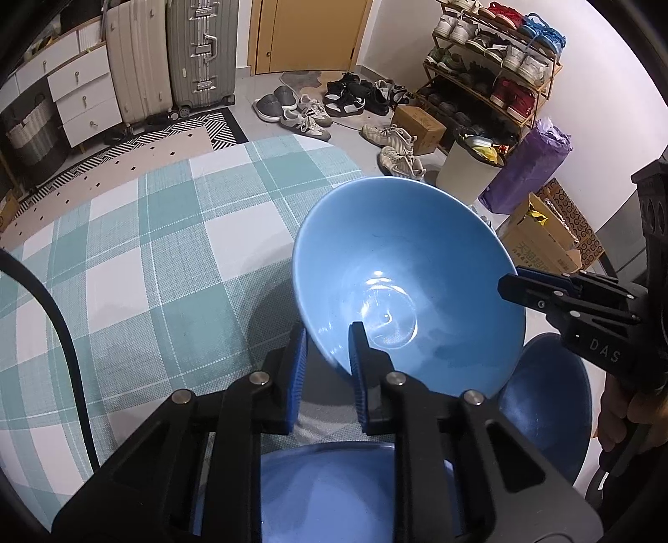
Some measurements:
**Question:** Pixel 230,367 from pixel 152,328, distance in millimeters?
**Answer:** About 77 mm apart.

**Question:** distance from pixel 288,277 to pixel 467,132 in millimeters?
**Answer:** roughly 1035 mm

**Question:** What distance separates pixel 288,277 from the camera in millimeters?
**Answer:** Roughly 220 mm from the viewpoint.

**Question:** how far away is pixel 278,408 from the camera in this shot
[millimeters]
**Answer:** It's about 67 mm away.

**Question:** Find the distance between pixel 230,367 and the camera. [millimeters]
**Answer:** The camera is 172 mm from pixel 230,367.

